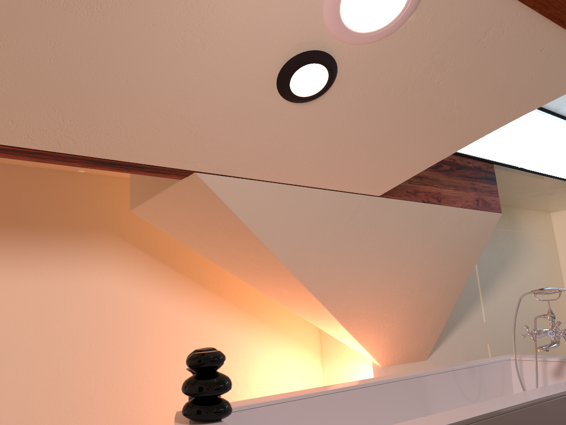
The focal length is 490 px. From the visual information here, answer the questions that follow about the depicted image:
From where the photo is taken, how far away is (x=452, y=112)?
2296mm

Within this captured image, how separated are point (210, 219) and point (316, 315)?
3.39 ft

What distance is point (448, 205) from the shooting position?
3003 millimetres

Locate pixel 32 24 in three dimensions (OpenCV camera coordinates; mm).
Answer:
(-699, -579, 1365)

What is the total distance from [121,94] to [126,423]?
7.02 ft

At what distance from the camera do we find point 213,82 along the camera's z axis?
172 centimetres

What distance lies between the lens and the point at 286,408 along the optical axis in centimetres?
182

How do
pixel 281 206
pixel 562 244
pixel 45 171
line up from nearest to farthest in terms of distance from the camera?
1. pixel 281 206
2. pixel 45 171
3. pixel 562 244

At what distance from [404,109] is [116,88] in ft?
4.01

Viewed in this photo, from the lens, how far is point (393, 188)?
2.73m

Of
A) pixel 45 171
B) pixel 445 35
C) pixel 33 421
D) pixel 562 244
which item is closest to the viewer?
pixel 445 35

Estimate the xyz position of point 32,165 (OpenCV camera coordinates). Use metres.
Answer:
(-1.49, -0.39, 2.91)

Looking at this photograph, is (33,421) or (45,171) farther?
(45,171)

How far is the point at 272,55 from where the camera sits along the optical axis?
1.71 metres

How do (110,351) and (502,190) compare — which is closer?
(110,351)

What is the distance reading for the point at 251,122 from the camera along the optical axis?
1915 millimetres

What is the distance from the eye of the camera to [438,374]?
236 centimetres

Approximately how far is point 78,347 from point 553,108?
161 inches

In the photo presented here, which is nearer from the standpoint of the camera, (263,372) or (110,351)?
(110,351)

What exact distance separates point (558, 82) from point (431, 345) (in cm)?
209

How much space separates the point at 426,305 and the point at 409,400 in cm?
129

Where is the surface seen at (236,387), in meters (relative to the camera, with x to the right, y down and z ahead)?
(-0.32, 1.09, 3.43)

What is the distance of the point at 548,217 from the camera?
17.7 ft
